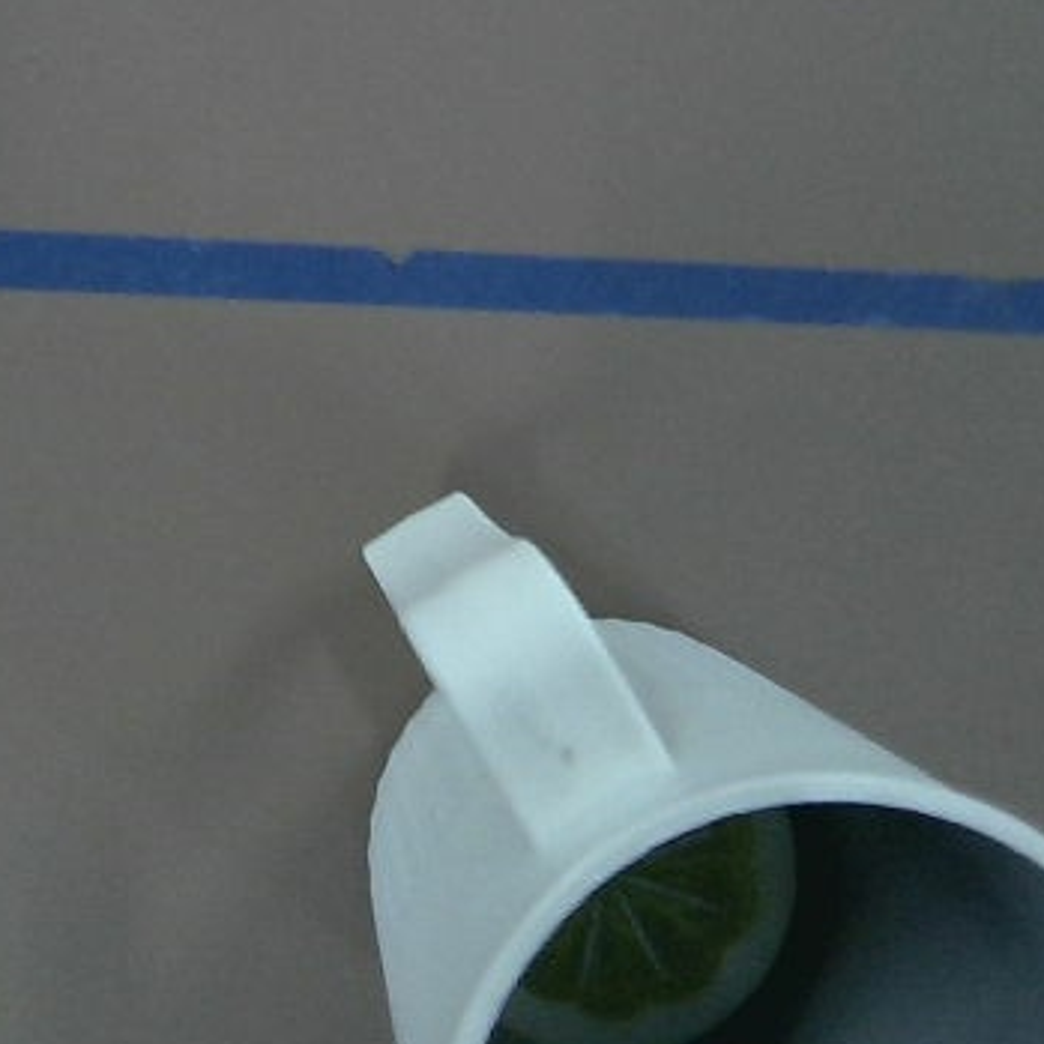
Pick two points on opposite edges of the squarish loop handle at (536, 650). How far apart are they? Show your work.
True size ≈ 1.9 cm
Opposite edges: (448, 702), (587, 620)
Size in the image = √((587 - 448)² + (702 - 620)²) = 161 px
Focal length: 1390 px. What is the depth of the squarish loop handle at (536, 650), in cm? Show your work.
Depth = focal length × true size / size in the image = 1390 × 1.9 / 161 = 16.4 cm
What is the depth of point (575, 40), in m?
0.239
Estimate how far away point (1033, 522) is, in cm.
24.6
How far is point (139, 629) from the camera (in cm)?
23.3
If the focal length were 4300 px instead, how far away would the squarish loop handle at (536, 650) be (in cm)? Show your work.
Depth = focal length × true size / size in the image = 4300 × 1.9 / 161 = 50.7 cm
